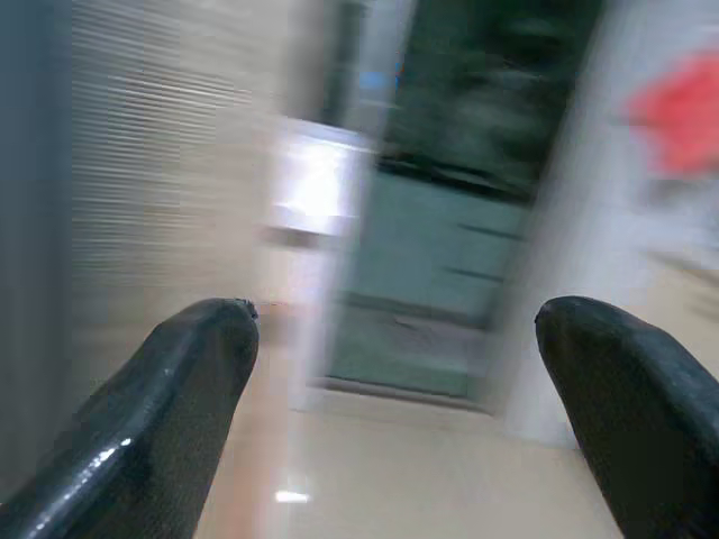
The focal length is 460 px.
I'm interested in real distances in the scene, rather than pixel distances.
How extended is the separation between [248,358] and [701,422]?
3.03 inches

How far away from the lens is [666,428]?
0.204 ft

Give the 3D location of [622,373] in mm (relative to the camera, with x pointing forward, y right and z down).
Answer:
(71, 41, 16)

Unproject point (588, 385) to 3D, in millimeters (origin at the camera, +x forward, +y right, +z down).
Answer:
(80, 40, 20)

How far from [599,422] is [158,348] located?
73 millimetres

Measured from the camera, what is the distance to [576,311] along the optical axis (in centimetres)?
8.6

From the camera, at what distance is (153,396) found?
2.42 inches

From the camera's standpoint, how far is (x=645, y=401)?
0.218 feet

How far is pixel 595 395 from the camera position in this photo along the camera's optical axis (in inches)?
3.07

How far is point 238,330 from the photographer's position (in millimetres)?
88

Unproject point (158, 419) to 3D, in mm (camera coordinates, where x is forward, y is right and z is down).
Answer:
(60, -27, 20)

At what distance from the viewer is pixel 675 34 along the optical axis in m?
0.941

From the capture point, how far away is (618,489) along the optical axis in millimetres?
71

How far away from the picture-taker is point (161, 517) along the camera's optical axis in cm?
6.2
